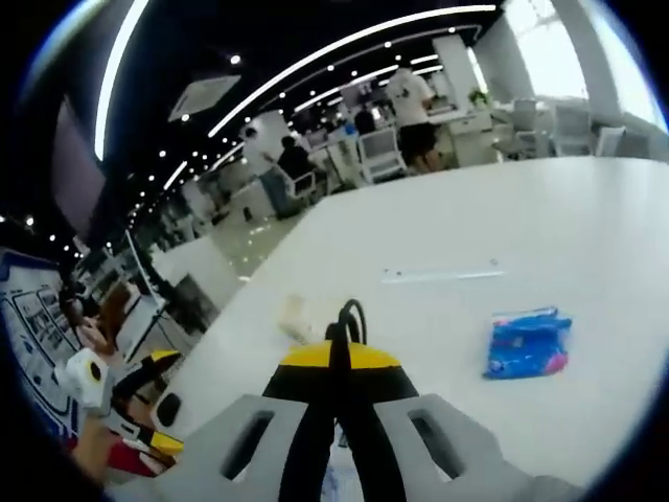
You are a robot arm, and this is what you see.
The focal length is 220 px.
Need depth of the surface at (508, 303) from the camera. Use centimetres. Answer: 26.7 cm
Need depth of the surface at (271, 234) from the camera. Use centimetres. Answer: 348.4 cm
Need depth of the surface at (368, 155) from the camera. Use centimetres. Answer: 215.6 cm
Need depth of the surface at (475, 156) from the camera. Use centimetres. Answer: 216.6 cm
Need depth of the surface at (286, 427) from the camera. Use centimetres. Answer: 4.4 cm
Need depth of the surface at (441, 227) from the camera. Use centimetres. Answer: 51.1 cm
